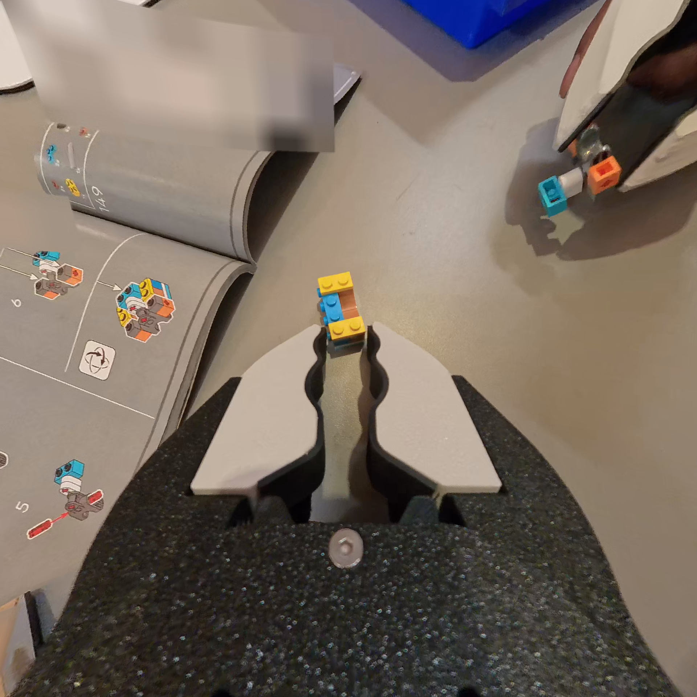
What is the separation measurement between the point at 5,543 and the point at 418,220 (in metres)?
0.25

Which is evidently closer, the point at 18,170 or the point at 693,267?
the point at 693,267

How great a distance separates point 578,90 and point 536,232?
0.205 feet

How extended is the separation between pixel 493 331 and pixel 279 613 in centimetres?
14.8

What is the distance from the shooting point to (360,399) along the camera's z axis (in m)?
0.14

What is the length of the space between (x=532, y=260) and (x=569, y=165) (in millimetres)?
73

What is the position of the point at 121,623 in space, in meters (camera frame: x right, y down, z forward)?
(-0.032, 0.039, 0.042)

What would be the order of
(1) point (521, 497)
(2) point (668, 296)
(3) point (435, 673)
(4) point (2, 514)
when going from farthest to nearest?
1. (2) point (668, 296)
2. (4) point (2, 514)
3. (1) point (521, 497)
4. (3) point (435, 673)

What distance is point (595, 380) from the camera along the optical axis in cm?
14.5

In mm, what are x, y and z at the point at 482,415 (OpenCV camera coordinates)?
(37, 18, 80)

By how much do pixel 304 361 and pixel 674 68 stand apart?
235mm

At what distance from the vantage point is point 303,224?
17.4cm

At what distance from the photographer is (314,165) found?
0.18 meters

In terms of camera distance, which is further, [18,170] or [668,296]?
[18,170]

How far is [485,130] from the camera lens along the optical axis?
0.19 meters

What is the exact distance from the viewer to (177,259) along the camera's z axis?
0.476ft

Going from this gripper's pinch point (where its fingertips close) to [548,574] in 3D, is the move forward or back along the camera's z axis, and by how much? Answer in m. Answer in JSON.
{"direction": "back", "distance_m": 0.095}

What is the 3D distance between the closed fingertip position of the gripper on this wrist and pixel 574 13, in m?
0.30

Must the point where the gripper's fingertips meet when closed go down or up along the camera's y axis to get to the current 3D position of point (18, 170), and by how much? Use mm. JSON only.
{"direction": "up", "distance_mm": 105}

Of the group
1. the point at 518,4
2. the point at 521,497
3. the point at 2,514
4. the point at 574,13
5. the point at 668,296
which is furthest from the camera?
the point at 574,13

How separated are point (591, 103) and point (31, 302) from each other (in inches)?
10.53

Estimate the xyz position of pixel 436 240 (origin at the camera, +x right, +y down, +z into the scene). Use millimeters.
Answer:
(51, -62, 169)

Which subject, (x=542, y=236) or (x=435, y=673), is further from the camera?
(x=542, y=236)

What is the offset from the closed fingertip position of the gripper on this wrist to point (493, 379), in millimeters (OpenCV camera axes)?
(73, 25, 2)

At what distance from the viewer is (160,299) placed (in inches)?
5.43

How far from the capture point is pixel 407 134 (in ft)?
0.62

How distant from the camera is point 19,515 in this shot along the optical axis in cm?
13.0
